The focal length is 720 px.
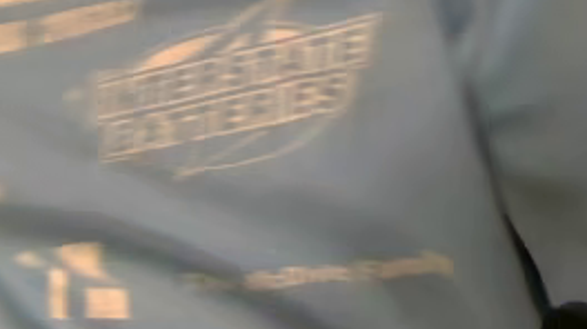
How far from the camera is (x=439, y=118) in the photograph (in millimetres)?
244

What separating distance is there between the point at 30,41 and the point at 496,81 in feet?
0.598

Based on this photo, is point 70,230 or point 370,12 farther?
point 70,230

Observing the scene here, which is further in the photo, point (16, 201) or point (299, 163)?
point (16, 201)

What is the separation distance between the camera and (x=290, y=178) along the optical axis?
25.7 centimetres

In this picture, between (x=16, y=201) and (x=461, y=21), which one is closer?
(x=461, y=21)

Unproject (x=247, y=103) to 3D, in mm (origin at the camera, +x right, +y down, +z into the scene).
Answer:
(-17, -22, 262)

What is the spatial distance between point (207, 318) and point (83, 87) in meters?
0.102

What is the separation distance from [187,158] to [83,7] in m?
0.077

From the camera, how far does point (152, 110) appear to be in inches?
10.73

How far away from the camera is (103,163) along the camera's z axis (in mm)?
277

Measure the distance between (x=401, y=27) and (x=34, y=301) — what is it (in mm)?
172

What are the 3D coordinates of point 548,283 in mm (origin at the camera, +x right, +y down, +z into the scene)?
(77, 36, 240)

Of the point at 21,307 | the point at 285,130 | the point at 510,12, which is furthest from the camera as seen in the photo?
the point at 21,307

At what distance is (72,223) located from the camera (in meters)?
0.276

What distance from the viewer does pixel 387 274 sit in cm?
24.8

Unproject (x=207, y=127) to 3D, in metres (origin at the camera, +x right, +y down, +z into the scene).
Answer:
(-0.032, -0.014, 0.266)

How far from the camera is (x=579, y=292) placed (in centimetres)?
23.8

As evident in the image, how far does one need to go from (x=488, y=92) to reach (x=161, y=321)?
138mm

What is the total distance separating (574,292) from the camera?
0.782ft

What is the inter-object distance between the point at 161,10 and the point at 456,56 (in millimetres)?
110

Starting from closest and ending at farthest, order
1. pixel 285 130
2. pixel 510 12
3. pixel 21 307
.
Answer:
pixel 510 12 < pixel 285 130 < pixel 21 307

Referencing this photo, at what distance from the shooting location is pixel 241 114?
0.860 feet
